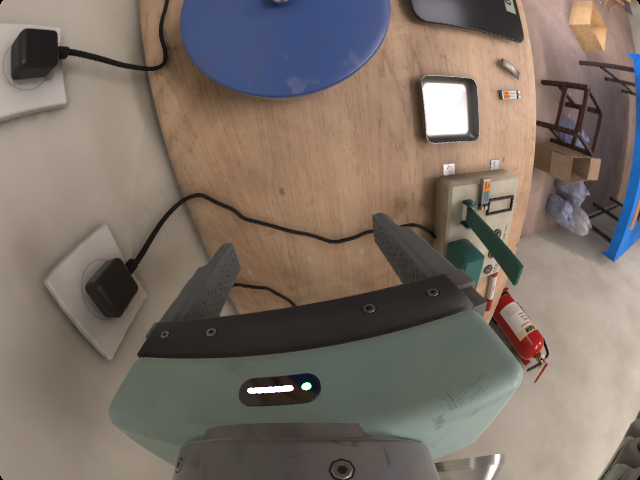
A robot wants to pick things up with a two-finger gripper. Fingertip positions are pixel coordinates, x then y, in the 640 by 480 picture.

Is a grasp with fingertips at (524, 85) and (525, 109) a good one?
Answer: No

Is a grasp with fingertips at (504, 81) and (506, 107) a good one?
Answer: Yes

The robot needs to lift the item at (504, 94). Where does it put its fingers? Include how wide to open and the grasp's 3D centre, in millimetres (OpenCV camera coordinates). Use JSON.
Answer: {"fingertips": [[507, 82], [510, 105]], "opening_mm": 39, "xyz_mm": [307, -237, 250]}

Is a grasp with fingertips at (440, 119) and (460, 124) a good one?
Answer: No

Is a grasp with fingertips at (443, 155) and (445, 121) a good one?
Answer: Yes

